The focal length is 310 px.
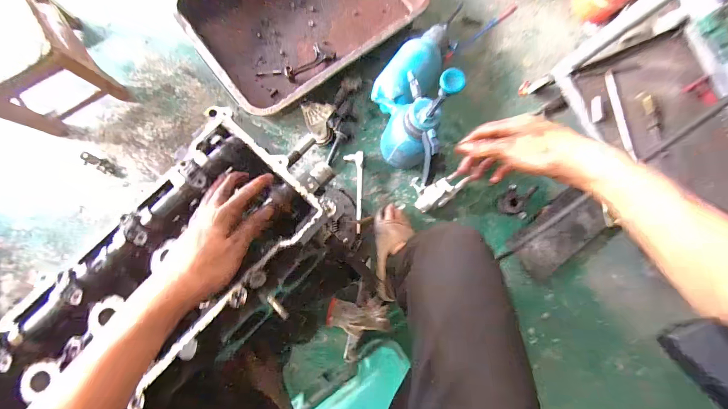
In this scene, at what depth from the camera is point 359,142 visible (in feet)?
3.084

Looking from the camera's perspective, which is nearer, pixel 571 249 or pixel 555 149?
pixel 555 149

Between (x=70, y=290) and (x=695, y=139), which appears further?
(x=695, y=139)

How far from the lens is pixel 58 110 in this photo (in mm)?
866

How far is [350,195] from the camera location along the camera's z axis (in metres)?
0.889

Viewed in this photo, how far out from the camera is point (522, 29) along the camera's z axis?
104.2 centimetres

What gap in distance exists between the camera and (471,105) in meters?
1.030

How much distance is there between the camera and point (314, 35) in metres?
0.975

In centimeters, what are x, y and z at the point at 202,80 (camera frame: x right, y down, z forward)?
(-48.9, -37.4, 93.4)

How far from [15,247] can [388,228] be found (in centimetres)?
103.1

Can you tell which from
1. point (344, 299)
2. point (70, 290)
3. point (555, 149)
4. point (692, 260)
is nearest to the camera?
point (692, 260)

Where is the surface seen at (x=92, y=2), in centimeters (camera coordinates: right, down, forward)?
(-82.0, -61.2, 93.5)

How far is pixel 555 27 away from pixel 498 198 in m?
0.631

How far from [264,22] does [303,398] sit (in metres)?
1.087

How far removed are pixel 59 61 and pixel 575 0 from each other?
4.946 feet

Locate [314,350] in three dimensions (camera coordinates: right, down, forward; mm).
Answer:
(-138, 408, 863)

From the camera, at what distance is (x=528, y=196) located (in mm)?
900

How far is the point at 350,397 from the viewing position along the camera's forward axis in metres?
0.698

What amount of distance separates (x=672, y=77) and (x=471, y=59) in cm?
61.9

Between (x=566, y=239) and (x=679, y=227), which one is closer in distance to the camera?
(x=679, y=227)

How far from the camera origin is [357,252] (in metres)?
0.873

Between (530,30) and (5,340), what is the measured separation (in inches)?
54.71

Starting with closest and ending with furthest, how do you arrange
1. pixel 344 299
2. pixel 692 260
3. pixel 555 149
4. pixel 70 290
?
pixel 692 260, pixel 555 149, pixel 70 290, pixel 344 299
